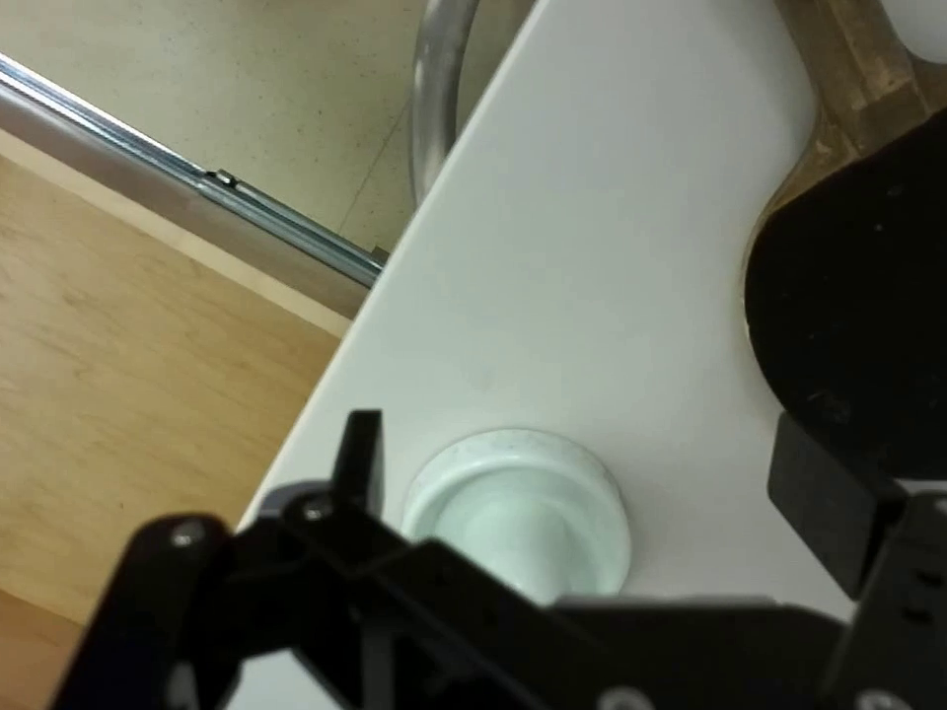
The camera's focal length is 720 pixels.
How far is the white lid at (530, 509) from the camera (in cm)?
30.5
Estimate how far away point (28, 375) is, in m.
0.497
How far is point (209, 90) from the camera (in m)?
1.105
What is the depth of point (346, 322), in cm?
34.4
